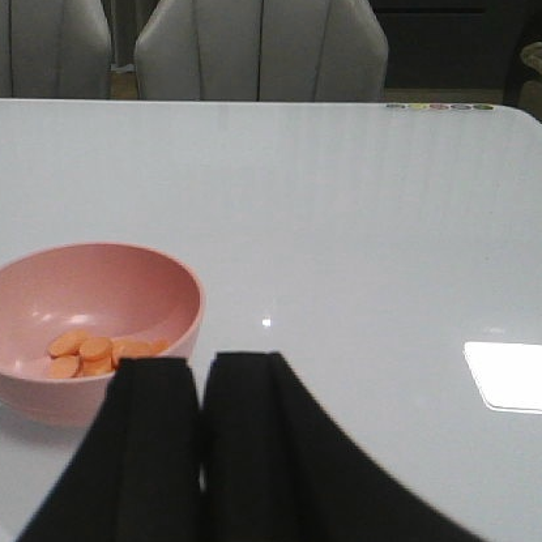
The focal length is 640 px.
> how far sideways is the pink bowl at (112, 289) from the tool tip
left: 5.3cm
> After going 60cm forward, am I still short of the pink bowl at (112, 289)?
no
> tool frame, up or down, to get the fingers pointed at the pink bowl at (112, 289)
down
